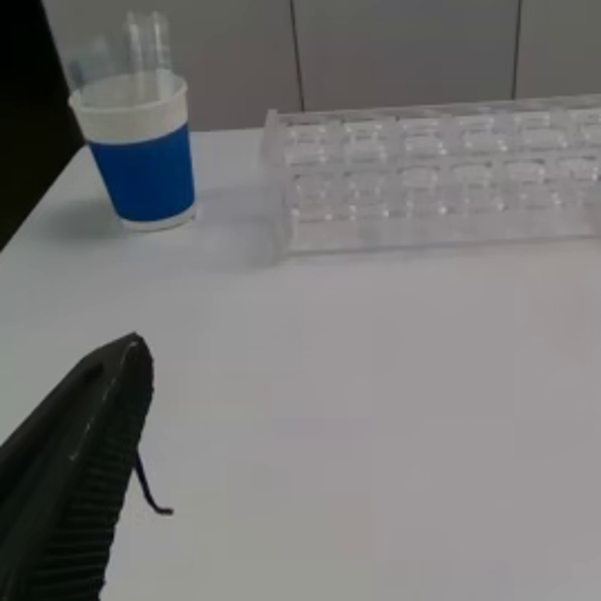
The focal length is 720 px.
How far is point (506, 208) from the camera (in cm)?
46.5
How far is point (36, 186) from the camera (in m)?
2.38
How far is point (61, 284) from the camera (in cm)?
47.1
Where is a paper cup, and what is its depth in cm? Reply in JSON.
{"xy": [135, 130], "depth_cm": 47.2}
